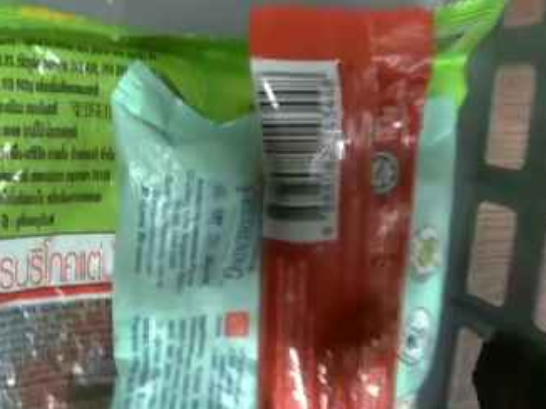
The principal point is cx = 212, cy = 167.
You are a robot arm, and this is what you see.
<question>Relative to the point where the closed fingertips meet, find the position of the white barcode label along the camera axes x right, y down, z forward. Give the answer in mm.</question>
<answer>(16, -48, 2)</answer>
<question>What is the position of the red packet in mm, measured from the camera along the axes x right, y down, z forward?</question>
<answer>(23, -19, 98)</answer>
